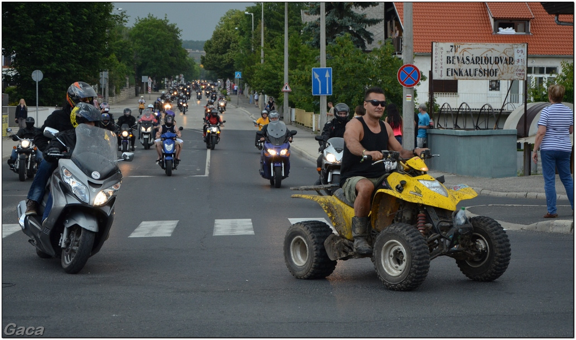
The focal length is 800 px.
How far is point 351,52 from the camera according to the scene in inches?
1417

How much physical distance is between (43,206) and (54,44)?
5303 centimetres

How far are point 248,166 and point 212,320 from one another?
19.7 metres

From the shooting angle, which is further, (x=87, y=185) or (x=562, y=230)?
(x=562, y=230)

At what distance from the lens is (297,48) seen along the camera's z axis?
5394 cm

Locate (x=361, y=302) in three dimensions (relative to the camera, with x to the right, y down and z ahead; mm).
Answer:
(602, 1093, 6559)

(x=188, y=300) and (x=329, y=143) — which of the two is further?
(x=329, y=143)

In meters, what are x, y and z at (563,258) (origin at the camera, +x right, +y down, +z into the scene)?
(3.02, 0.97, 8.72)

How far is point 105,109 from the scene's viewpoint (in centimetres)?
2216

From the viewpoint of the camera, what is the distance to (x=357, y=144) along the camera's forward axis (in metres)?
7.41

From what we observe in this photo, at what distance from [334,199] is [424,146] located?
49.9 ft

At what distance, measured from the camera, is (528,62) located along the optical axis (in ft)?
181

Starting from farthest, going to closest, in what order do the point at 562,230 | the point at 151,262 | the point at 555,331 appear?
the point at 562,230 > the point at 151,262 > the point at 555,331

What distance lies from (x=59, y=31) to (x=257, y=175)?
40360 millimetres

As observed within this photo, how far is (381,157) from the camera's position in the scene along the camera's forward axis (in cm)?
713

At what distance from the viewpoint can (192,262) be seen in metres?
8.85

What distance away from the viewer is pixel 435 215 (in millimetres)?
6945

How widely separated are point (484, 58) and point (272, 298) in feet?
55.7

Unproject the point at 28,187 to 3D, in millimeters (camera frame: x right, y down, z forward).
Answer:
(-6051, 403, 18578)

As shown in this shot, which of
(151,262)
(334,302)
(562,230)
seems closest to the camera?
(334,302)

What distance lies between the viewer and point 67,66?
194 ft

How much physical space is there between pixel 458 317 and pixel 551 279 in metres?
1.98

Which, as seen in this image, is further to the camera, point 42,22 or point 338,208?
point 42,22
